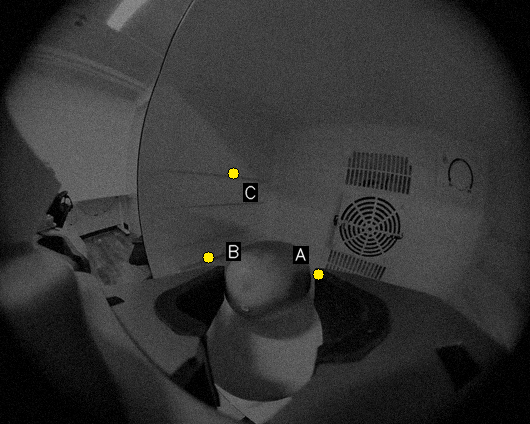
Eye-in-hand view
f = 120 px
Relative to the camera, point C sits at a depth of 17.3 cm.
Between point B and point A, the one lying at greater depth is point B.
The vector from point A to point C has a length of 16.0 cm.
